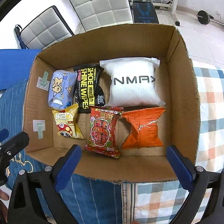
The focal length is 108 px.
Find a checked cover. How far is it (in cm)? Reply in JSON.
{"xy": [213, 105], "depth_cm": 21.5}
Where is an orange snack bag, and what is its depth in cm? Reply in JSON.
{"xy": [143, 128], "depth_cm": 19.7}
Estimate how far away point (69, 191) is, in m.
0.216
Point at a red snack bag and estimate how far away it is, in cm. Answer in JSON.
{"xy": [103, 131], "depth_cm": 22.6}
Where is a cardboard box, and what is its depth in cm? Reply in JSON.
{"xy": [184, 94], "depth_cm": 17.1}
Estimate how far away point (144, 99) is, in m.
0.201
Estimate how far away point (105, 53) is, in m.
0.224
